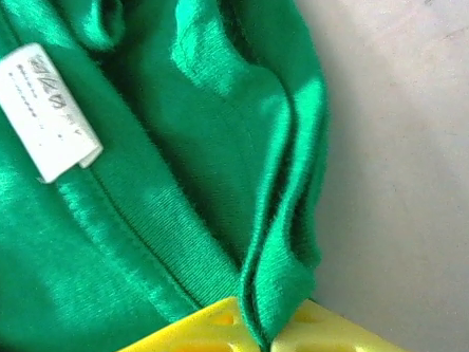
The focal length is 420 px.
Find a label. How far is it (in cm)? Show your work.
Pixel: (44, 110)
Opposite edges: (9, 55), (74, 165)
Apparent size = √((74 − 9)² + (165 − 55)²) = 128 px
Actual size ≈ 3.1 cm
Distance from the camera = focal length × actual size ÷ apparent size = 420 × 3.1 ÷ 128 = 10.2 cm
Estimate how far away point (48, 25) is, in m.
0.10
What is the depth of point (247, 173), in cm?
9.3
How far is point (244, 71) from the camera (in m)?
0.09
